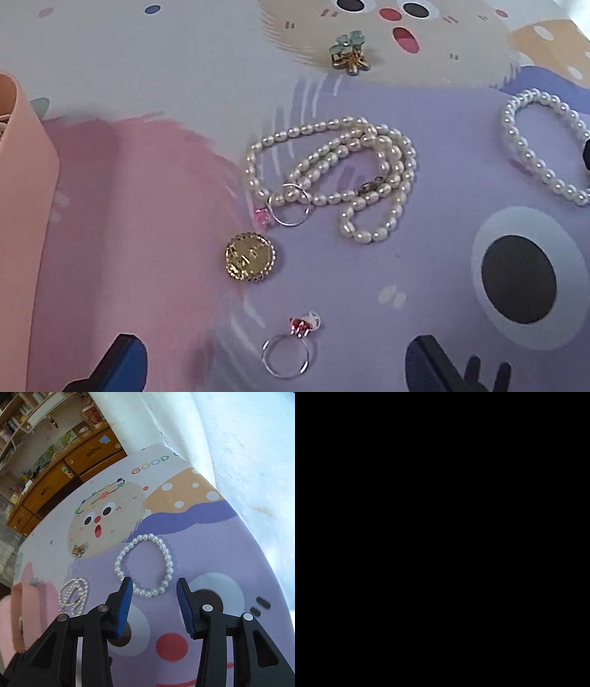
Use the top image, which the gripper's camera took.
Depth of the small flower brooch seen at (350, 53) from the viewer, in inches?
8.1 in.
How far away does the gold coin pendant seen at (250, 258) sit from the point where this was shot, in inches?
6.2 in.
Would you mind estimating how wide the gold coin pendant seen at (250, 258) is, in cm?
2.0 cm.
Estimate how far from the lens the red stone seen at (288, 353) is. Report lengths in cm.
14.4 cm.
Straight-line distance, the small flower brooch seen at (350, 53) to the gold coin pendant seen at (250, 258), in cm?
12.4 cm.
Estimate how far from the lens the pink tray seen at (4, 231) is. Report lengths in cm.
13.0 cm.
